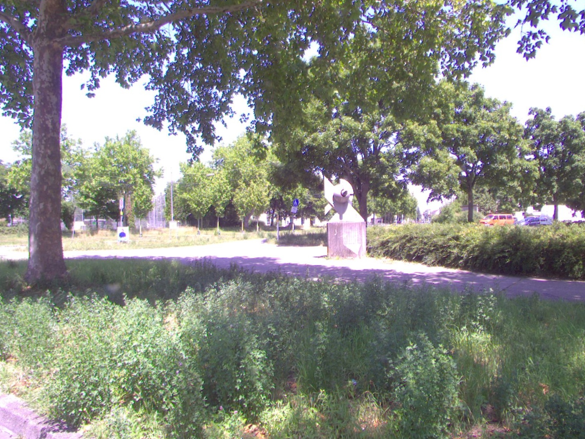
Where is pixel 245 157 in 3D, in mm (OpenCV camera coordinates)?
(-7323, -9545, 64278)

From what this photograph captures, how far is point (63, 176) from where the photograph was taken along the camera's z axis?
886 centimetres

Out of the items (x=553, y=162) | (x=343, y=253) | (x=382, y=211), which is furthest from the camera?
(x=382, y=211)

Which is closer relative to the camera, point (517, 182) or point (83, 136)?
point (517, 182)

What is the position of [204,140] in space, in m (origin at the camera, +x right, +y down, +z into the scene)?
(-2.98, -2.58, 13.91)

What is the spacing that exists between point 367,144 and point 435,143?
4061 mm

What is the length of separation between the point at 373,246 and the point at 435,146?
904cm

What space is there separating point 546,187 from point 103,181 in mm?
55472

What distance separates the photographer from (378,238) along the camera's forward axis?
16.1 m

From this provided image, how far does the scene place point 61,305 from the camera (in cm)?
656

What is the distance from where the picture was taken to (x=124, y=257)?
18.3 m

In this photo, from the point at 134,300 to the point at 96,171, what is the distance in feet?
179

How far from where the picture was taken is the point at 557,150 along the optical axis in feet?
107

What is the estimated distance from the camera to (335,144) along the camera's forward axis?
22570mm

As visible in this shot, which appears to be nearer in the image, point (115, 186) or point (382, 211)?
point (115, 186)

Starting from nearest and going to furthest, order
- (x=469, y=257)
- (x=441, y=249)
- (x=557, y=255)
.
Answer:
(x=557, y=255) → (x=469, y=257) → (x=441, y=249)

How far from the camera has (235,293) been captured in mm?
6804

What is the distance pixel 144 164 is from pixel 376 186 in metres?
39.5

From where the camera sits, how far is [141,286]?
859cm

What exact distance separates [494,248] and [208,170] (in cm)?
5742

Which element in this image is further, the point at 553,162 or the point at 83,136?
the point at 83,136

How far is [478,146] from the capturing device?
26.5m

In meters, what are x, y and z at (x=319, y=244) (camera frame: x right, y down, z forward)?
(1.70, 1.49, 24.86)
